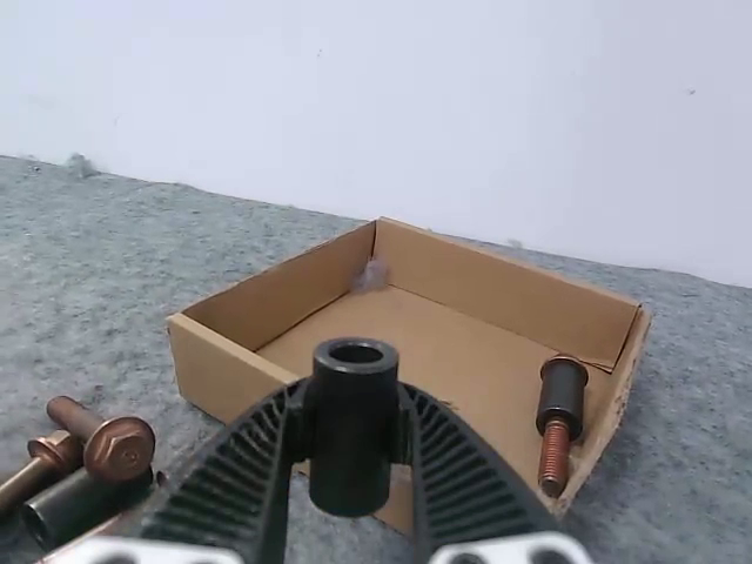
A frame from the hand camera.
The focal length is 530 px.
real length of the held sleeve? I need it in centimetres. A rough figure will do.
4
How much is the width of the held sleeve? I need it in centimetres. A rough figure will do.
2
